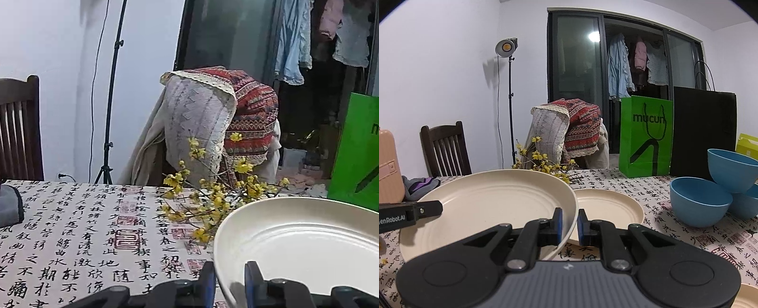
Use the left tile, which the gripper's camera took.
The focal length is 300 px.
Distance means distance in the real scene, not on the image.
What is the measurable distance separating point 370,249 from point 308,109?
3719 mm

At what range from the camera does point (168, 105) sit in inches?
44.84

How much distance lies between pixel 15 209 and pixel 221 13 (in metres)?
1.97

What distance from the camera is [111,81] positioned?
1.64m

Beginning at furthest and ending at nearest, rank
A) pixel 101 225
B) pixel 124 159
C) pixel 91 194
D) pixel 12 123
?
pixel 124 159
pixel 12 123
pixel 91 194
pixel 101 225

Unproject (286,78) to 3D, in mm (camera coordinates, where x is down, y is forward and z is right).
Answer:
(-749, 2652, 899)

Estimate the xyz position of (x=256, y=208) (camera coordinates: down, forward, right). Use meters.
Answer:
(0.040, 0.209, 0.049)

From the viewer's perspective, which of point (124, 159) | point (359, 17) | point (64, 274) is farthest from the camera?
point (359, 17)

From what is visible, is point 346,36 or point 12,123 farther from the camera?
point 346,36

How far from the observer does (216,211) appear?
0.43m

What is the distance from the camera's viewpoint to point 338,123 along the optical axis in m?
3.92

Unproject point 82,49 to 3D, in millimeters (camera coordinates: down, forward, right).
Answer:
(-643, 1631, -660)

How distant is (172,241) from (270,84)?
75.61 inches

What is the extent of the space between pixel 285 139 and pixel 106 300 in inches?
159.39

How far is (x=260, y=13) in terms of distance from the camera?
78.70 inches

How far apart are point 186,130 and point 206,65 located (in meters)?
1.14

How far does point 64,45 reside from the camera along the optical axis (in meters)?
1.37

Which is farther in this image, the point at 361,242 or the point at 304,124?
the point at 304,124

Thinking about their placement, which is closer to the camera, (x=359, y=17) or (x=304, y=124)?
(x=359, y=17)

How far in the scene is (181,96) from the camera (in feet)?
3.64

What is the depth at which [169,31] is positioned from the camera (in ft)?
5.92

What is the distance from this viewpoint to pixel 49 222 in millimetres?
418

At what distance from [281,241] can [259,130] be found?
965mm
